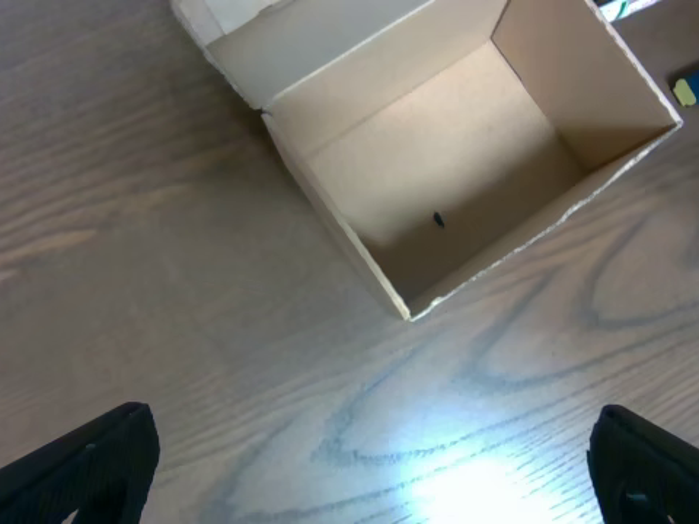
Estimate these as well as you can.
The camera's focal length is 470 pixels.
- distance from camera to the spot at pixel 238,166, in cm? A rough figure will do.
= 35
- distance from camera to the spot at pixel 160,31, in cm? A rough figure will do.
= 36
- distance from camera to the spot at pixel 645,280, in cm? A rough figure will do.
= 34
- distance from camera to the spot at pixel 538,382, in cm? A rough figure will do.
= 34
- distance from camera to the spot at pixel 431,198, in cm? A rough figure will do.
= 35
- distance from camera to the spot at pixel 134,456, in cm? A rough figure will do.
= 9
